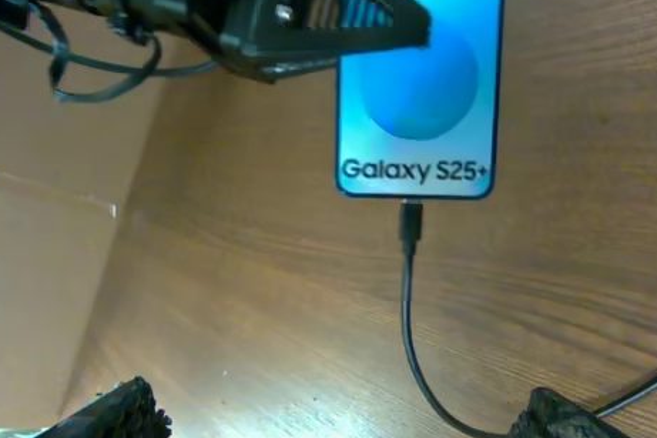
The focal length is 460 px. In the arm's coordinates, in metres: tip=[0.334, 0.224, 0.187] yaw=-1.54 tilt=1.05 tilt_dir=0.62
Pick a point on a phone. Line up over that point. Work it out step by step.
Phone: pixel (419, 93)
Where the gripper would land: (621, 413)
Gap right in the picture: about -0.026 m
Gap up in the picture: about 0.137 m
Picture right, in the arm's axes = (cos(yaw), sin(yaw)) = (cos(-1.54), sin(-1.54)) = (0.031, -1.000)
Picture up, in the arm's axes = (-sin(yaw), cos(yaw)) = (1.000, 0.031)
Move = gap right * picture right + gap up * picture up = -0.026 * (0.031, -1.000) + 0.137 * (1.000, 0.031) = (0.136, 0.030) m
New position = tip + move = (0.334, 0.224) + (0.136, 0.030) = (0.470, 0.254) m
Distance to move = sqrt(0.136^2 + 0.030^2) = 0.139 m
Lined up to begin with (within 0.02 m)? 0.139 >= 0.02, so no
